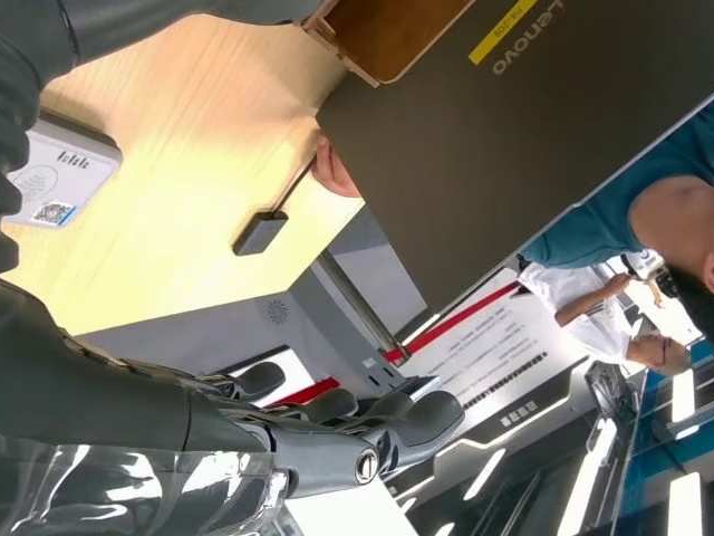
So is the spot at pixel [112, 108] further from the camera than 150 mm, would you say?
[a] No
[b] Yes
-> [b]
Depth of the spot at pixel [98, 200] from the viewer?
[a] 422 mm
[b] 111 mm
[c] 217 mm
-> [a]
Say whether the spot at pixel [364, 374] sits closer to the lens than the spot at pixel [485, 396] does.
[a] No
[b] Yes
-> [b]
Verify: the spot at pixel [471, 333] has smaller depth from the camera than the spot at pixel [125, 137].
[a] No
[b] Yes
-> [a]
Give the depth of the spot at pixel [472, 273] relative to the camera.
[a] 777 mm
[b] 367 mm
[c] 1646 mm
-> [b]
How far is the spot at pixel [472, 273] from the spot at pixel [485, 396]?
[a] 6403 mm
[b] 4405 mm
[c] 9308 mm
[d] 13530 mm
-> [a]
